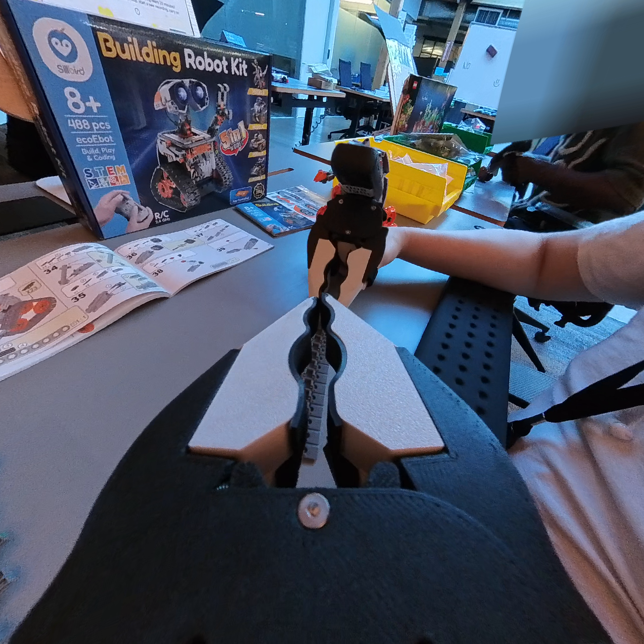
the strip at (315,390)-to-surface at (295,260) depth gap:
16.3 cm
the kit box at (146,128) depth from viewpoint:
34.9 cm
depth at the surface at (583,270):
33.8 cm
the surface at (571,470) camera distance:
23.3 cm
farther object (the surface at (585,436) | the surface at (612,147)):
the surface at (612,147)
